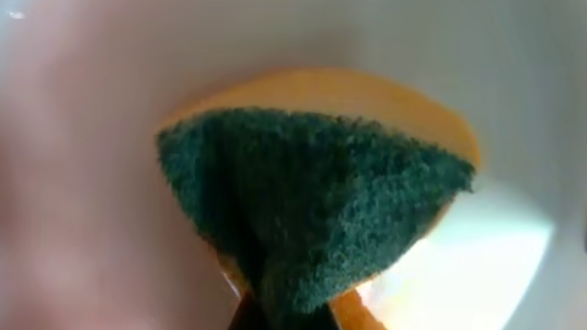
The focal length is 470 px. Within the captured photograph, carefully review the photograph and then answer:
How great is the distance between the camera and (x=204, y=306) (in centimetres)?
10.5

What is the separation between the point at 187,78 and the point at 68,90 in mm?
23

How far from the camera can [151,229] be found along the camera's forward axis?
0.327ft

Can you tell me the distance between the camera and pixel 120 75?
0.305ft

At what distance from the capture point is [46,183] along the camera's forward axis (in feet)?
0.311

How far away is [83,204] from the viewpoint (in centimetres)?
9.7

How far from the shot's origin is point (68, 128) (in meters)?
0.094

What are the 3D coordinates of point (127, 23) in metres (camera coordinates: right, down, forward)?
(-0.033, -0.028, 0.091)

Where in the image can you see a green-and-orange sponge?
[314,201]

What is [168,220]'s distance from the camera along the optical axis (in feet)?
0.327

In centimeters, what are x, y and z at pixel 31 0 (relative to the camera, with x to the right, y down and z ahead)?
(-5.0, -3.1, 8.7)

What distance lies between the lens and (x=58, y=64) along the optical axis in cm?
9.1
